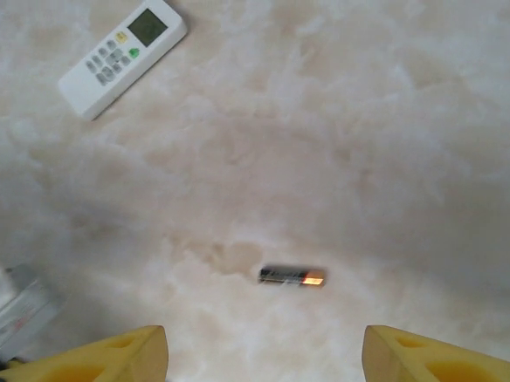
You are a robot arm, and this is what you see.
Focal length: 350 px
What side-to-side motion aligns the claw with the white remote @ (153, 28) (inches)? It comes to 3.9 in left.
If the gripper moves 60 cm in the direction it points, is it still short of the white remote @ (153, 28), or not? No.
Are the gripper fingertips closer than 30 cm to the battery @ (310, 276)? Yes.
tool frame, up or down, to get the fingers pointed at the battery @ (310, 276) It's down in the gripper's frame.
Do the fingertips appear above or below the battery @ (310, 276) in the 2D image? In the 2D image, the fingertips are below the battery @ (310, 276).
